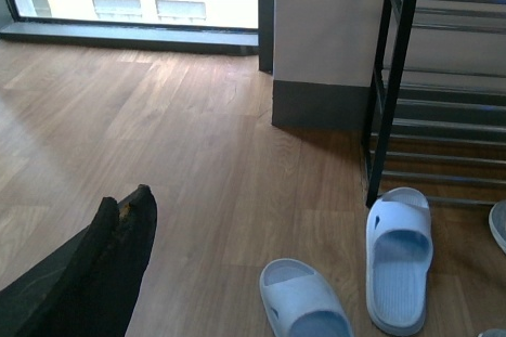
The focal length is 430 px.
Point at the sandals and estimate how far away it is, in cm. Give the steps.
Location: (306, 321)
Opposite edges: (273, 330), (339, 303)
Size in pixels = sqrt((339 - 273)^2 + (330 - 303)^2) = 71 px
Actual size: about 9.5 cm
Distance from the camera = focal length * actual size / size in pixels = 430 * 9.5 / 71 = 57.5 cm
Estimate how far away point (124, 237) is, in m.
0.08
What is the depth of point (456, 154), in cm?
90.6
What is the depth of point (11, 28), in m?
1.36
